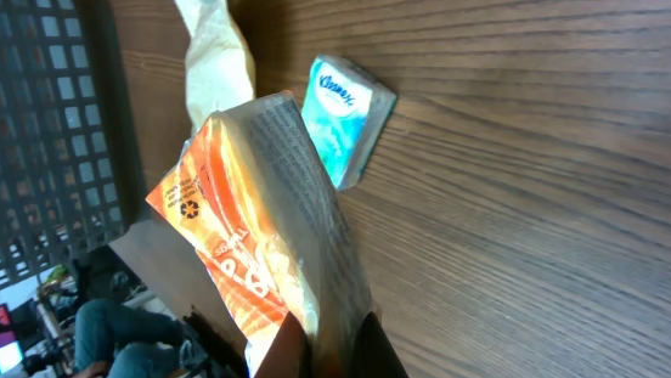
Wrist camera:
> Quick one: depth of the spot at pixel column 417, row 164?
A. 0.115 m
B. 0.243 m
B. 0.243 m
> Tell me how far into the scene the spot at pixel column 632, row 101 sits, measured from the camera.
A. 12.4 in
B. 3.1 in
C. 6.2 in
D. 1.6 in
C. 6.2 in
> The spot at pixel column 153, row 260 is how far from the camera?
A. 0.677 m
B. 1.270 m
A. 0.677 m
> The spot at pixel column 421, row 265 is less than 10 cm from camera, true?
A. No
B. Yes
A. No
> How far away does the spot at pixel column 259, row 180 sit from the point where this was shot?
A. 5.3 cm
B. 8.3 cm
B. 8.3 cm
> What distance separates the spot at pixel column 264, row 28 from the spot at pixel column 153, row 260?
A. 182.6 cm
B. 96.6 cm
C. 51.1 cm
C. 51.1 cm
